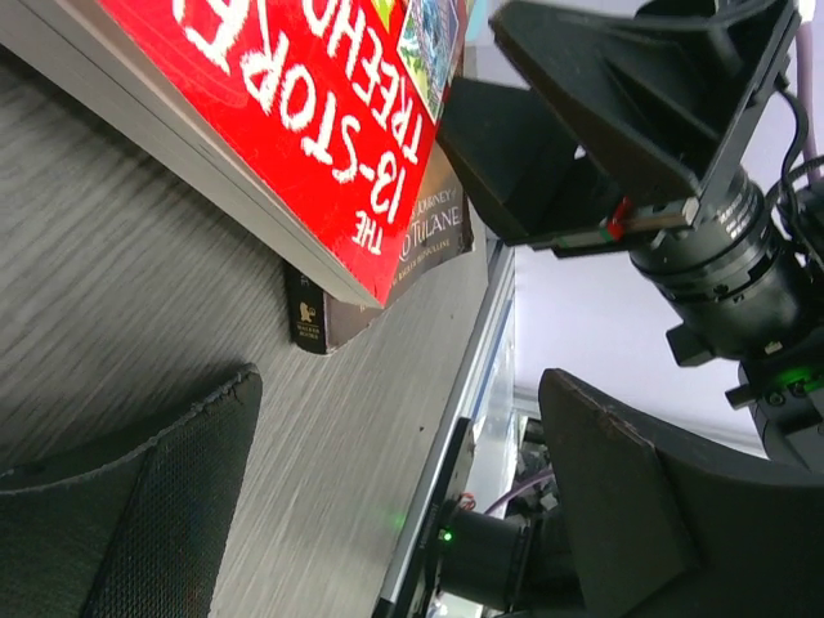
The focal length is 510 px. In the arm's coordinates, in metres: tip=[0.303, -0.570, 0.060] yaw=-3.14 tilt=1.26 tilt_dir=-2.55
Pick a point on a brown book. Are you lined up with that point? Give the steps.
Brown book: at (325, 322)
Where the gripper would land if it went straight down: (281, 353)
Error right in the image ≈ 0.005 m
Error up in the image ≈ 0.011 m
Image right, in the arm's axes = (cos(yaw), sin(yaw)) = (cos(-3.14), sin(-3.14)) = (-1.000, -0.002)
Image up, in the arm's axes = (-sin(yaw), cos(yaw)) = (0.002, -1.000)
Move = error right * image right + error up * image up = 0.005 * (-1.000, -0.002) + 0.011 * (0.002, -1.000) = (-0.005, -0.011) m
New position = tip + move = (0.303, -0.570) + (-0.005, -0.011) = (0.298, -0.581) m
Length of the move = sqrt((-0.005)^2 + (-0.011)^2) = 0.012 m
Lined up (within 0.02 m)? 0.012 < 0.02, so yes
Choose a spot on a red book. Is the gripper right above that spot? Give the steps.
Red book: at (325, 90)
Where the gripper would land if it went straight down: (281, 353)
Error right in the image ≈ -0.027 m, after correcting for the viewing angle (in raw pixels, the point is right of the landing spot)
Error up in the image ≈ 0.075 m
Image right, in the arm's axes = (cos(yaw), sin(yaw)) = (cos(-3.14), sin(-3.14)) = (-1.000, -0.002)
Image up, in the arm's axes = (-sin(yaw), cos(yaw)) = (0.002, -1.000)
Move = error right * image right + error up * image up = -0.027 * (-1.000, -0.002) + 0.075 * (0.002, -1.000) = (0.027, -0.075) m
New position = tip + move = (0.303, -0.570) + (0.027, -0.075) = (0.330, -0.645) m
Length of the move = sqrt(0.027^2 + (-0.075)^2) = 0.080 m
Lined up (within 0.02 m)? 0.080 >= 0.02, so no
